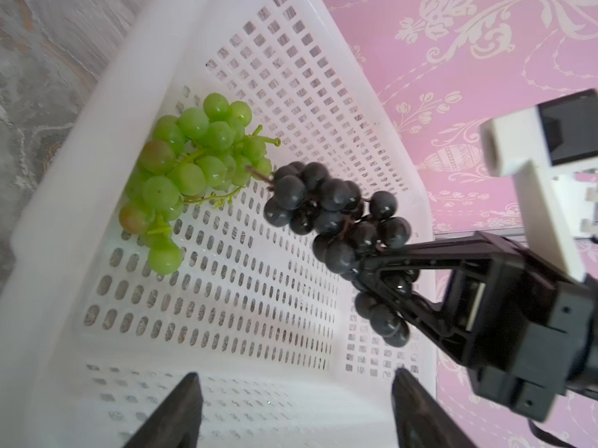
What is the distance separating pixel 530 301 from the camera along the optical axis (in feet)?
0.465

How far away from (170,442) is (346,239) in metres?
0.142

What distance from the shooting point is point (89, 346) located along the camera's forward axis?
0.161m

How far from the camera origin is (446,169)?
23.71 inches

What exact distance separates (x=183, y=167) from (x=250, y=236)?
0.106 meters

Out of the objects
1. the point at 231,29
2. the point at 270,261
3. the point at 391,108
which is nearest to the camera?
the point at 231,29

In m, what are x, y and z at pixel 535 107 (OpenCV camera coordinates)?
(0.119, -0.055, 0.146)

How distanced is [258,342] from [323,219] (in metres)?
0.133

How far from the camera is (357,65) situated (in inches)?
9.31

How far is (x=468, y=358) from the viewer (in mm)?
159

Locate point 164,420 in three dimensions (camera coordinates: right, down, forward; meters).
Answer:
(-0.034, 0.046, 0.073)

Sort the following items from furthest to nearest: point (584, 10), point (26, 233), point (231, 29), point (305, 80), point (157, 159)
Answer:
point (584, 10) → point (305, 80) → point (231, 29) → point (157, 159) → point (26, 233)

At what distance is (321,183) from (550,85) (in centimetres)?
44.0

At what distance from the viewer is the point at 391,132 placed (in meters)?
0.288

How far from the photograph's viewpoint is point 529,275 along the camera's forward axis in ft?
0.485

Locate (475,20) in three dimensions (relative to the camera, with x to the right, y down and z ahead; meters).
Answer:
(0.222, -0.240, 0.360)

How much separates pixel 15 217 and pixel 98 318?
64mm

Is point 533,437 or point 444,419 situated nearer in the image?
point 444,419

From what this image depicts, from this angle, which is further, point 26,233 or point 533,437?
point 533,437

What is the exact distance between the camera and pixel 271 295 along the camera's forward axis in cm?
27.8

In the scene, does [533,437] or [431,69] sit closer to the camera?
[431,69]

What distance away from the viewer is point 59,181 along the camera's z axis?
2.97 inches

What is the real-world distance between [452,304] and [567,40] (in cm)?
40.3
